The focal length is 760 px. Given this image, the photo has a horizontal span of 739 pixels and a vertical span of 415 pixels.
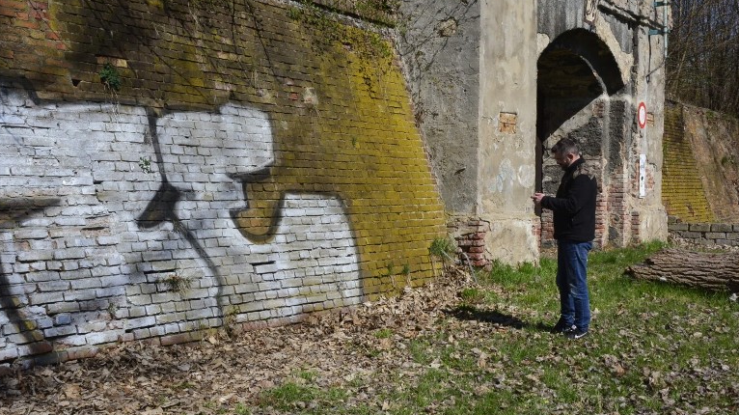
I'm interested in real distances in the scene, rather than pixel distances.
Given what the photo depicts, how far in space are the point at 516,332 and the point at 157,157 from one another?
3.79m

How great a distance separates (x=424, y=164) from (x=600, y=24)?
585cm

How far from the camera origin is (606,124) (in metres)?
15.3

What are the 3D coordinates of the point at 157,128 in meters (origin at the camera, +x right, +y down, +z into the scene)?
(-1.89, -0.70, 6.79)

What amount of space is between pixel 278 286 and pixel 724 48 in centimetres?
2491

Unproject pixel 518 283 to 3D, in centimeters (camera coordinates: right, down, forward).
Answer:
(192, 98, 984)

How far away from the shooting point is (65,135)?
614 centimetres

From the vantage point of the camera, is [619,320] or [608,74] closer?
[619,320]

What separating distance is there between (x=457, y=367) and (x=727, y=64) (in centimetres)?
2533

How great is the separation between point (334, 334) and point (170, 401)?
7.57ft

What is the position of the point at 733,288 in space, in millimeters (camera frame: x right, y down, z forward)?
(4452, 985, 9347)

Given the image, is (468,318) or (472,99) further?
(472,99)

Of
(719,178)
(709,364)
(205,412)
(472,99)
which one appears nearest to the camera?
(205,412)

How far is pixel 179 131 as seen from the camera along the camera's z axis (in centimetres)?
696

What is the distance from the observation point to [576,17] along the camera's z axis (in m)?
12.9

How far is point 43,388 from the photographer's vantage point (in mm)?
5314

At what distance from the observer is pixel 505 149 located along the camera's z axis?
10.6 meters

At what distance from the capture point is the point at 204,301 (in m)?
6.72

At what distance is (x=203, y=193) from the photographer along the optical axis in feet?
22.9

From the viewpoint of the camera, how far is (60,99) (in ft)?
20.2

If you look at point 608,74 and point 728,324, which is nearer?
point 728,324

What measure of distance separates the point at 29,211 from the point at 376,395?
297cm

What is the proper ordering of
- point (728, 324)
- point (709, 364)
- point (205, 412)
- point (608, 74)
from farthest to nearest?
point (608, 74)
point (728, 324)
point (709, 364)
point (205, 412)
